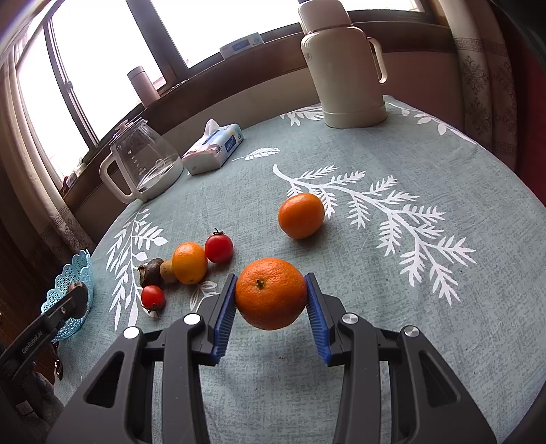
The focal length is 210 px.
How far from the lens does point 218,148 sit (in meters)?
0.388

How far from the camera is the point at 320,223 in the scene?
178 millimetres

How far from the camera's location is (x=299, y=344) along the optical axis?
122mm

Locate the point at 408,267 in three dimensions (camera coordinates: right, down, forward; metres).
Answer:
(0.098, 0.030, 0.125)

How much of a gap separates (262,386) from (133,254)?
0.305m

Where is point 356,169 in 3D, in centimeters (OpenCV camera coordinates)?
(10.1, -6.7, 22.8)

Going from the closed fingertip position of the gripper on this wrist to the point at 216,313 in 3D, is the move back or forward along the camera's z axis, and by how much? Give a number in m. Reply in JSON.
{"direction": "back", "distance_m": 0.047}

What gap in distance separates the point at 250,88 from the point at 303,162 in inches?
16.08

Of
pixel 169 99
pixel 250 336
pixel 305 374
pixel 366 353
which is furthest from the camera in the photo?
pixel 169 99

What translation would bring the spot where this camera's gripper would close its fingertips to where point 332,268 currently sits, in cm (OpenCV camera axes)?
(4.6, -0.3, 2.5)

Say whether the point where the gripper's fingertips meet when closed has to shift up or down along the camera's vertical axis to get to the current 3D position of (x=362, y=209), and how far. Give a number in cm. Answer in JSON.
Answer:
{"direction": "up", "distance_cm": 5.1}

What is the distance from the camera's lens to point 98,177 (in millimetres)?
659

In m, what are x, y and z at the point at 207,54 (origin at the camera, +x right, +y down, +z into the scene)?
(-0.232, -0.625, 0.555)

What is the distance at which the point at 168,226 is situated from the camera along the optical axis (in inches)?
12.18

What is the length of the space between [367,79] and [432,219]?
0.263 m

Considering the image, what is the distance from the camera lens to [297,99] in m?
0.538

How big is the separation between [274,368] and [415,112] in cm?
42.2

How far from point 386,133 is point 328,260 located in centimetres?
22.9

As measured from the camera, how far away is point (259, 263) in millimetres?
110

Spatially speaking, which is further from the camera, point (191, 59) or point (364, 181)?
point (191, 59)

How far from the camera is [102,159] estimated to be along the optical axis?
24.27 inches

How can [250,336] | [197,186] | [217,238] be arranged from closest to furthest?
[250,336]
[217,238]
[197,186]

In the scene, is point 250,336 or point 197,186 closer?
point 250,336

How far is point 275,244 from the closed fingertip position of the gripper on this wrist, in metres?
0.070

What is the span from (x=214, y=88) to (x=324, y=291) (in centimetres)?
62.0

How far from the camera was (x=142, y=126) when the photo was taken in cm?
39.5

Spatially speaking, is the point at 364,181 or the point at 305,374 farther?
the point at 364,181
